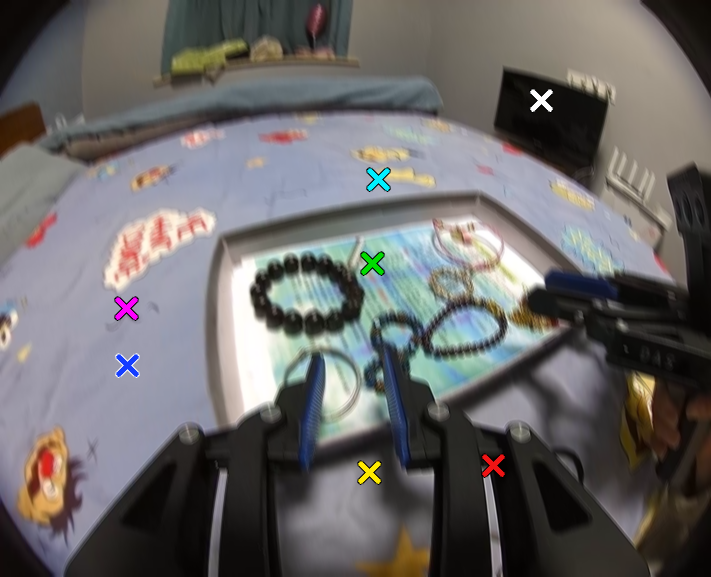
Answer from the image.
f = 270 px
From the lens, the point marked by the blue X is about 148mm away.
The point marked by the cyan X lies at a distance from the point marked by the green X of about 204mm.
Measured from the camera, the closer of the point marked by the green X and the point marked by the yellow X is the point marked by the yellow X.
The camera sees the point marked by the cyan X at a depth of 383mm.
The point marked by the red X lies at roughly 60mm from the camera.
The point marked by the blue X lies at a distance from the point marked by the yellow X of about 186mm.
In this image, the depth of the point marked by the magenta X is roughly 184mm.
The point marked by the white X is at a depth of 954mm.
